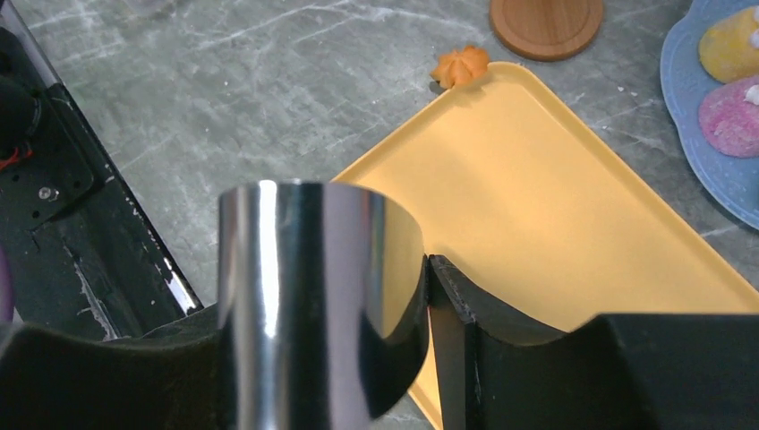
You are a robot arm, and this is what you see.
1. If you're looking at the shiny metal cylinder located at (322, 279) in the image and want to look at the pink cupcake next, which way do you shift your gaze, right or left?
right
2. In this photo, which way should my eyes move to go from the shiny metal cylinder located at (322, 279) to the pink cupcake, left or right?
right
